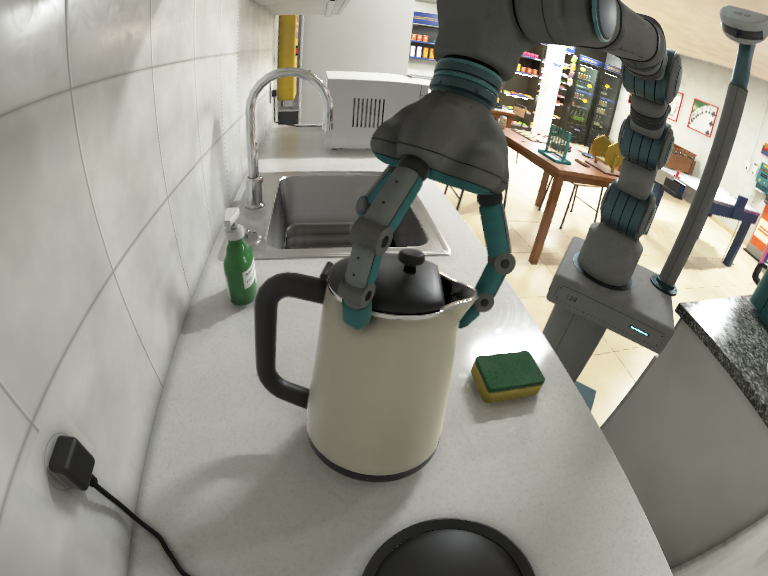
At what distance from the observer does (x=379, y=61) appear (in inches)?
92.07

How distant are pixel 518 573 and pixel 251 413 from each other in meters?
0.372

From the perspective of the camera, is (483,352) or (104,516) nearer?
(104,516)

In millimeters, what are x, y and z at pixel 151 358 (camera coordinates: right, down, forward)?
(-310, 94, 423)

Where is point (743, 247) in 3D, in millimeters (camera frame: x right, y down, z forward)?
(5671, -639, 3880)

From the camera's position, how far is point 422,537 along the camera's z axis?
12.64 inches

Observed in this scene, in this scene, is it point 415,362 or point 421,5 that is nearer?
point 415,362

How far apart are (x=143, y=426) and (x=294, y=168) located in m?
1.000

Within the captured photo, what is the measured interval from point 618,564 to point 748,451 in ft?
2.135

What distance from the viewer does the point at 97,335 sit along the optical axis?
0.294m

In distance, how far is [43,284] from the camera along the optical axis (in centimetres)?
21.0

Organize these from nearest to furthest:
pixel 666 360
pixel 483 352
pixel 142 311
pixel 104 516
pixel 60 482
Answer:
pixel 60 482 < pixel 104 516 < pixel 142 311 < pixel 483 352 < pixel 666 360

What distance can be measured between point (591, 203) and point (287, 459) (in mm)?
4602

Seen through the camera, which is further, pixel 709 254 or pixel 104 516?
pixel 709 254

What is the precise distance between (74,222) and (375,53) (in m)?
2.615

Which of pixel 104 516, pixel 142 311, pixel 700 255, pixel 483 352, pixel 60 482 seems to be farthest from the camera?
pixel 700 255

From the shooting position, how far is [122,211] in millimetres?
350

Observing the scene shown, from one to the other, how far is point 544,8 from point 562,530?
51.3cm

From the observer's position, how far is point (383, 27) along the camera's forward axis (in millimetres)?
2184

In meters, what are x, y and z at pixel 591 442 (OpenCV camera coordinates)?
(0.292, 0.217, 0.436)

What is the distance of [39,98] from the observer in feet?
0.574

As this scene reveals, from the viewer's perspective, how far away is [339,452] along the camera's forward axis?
1.121ft

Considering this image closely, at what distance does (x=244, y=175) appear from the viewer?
110.1 cm
